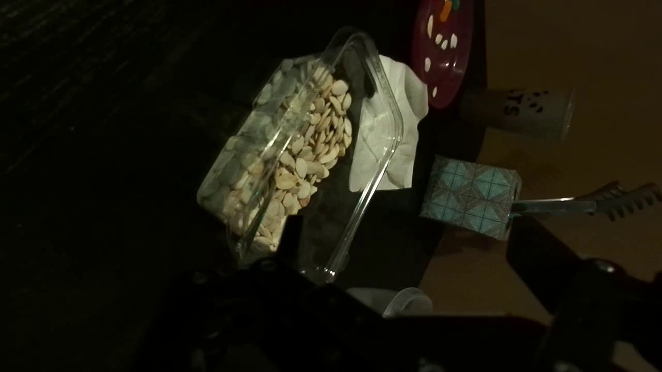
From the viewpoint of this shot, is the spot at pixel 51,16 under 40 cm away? yep
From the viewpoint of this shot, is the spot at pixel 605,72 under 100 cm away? yep
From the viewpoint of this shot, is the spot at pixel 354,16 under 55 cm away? yep
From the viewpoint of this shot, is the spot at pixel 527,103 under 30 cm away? nope
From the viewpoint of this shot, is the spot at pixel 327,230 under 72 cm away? yep
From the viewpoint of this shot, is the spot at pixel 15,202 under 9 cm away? nope
